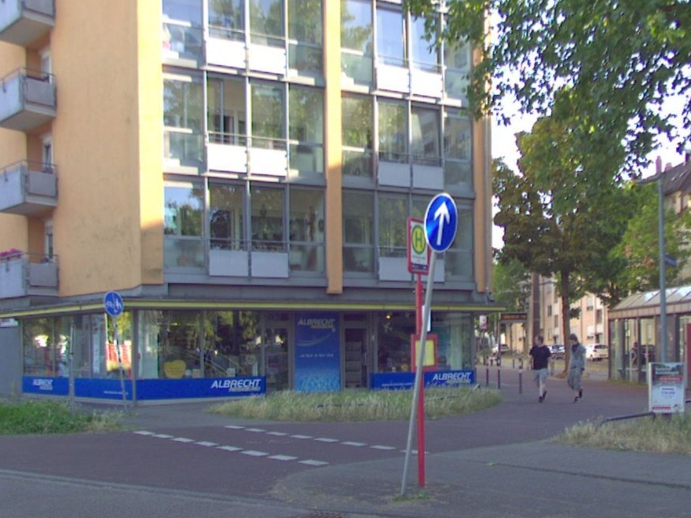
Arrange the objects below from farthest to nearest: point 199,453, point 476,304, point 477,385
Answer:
point 476,304 → point 477,385 → point 199,453

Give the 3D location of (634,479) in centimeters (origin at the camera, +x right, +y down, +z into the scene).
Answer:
(343, 254, 903)

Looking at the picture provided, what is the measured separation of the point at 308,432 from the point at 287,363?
1178 cm

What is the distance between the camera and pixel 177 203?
72.6 feet

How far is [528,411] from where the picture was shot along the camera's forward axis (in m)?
18.1

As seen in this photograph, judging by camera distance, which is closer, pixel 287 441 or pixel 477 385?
pixel 287 441

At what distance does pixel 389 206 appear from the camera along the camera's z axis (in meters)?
24.9

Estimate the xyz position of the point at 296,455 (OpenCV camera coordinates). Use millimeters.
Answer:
(-754, 2961, 11960)

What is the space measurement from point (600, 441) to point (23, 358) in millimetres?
20059

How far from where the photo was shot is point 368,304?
2256cm

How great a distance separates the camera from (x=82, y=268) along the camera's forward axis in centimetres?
2346

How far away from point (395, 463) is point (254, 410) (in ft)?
24.5

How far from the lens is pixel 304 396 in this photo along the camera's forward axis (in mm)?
19079

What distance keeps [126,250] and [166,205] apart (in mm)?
1636

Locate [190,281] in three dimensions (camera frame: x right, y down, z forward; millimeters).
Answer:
(-4038, 583, 20584)

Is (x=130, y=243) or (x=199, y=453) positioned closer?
(x=199, y=453)

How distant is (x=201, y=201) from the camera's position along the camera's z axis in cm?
2248

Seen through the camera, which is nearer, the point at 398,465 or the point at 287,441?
the point at 398,465

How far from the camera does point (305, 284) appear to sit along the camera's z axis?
72.0 ft

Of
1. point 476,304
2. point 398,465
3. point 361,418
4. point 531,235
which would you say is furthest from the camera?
point 531,235

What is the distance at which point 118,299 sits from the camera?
1908 cm

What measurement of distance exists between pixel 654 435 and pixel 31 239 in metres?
21.3

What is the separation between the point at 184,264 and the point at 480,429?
9803 millimetres
